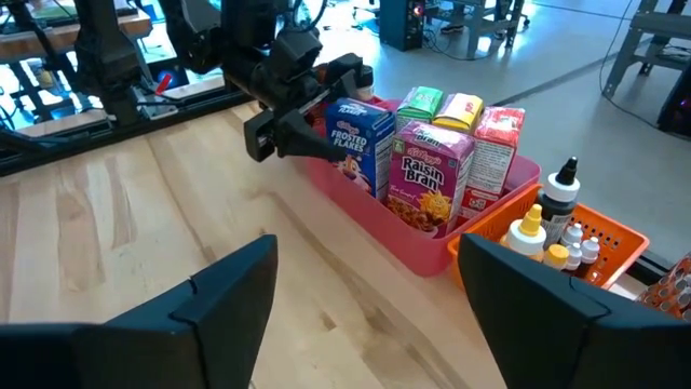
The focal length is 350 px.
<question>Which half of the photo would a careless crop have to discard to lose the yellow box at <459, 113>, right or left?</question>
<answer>right</answer>
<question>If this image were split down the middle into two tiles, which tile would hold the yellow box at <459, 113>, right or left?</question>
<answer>right</answer>
